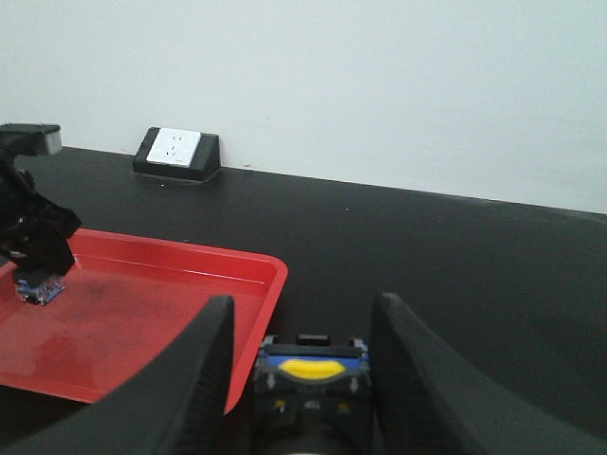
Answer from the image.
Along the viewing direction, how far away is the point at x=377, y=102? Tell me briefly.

About 87.1 centimeters.

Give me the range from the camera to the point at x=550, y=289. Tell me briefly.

About 64.5 centimeters.

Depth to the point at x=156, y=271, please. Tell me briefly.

Depth: 62.5 centimeters.

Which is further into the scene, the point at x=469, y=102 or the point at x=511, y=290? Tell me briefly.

My answer is the point at x=469, y=102.

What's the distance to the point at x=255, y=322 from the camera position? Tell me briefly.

The camera is 50.3 centimeters from the point at x=255, y=322.

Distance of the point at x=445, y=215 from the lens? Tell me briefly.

It's roughly 83.2 centimeters from the lens.

